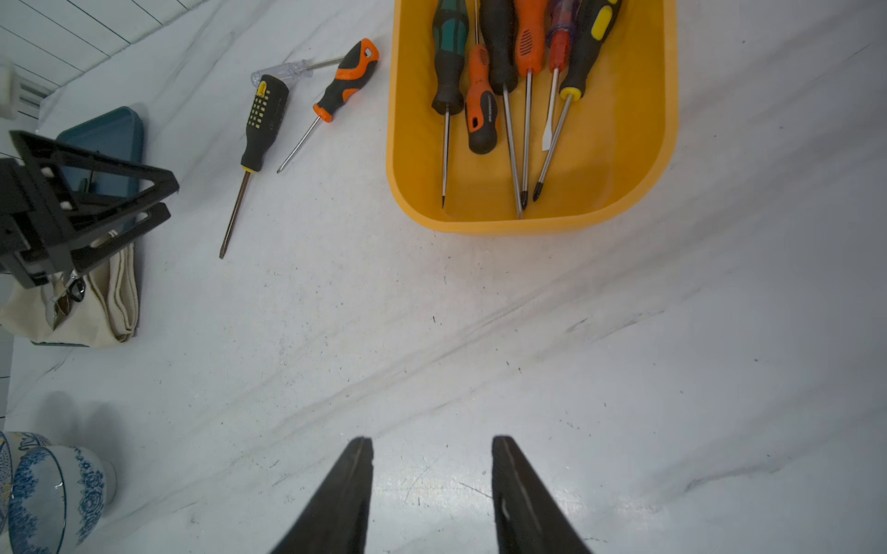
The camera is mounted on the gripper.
Q1. In a straight line, how far is the black-and-yellow screwdriver @ x=272, y=93 from the fingertips in cm? Answer in JSON.
A1. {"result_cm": 36.0}

